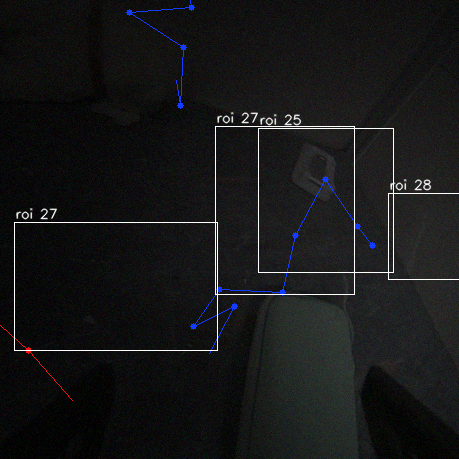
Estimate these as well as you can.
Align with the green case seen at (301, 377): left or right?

Right.

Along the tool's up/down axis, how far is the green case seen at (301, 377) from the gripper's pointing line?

8.7 cm down.

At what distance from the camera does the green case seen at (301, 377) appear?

18.9 cm.

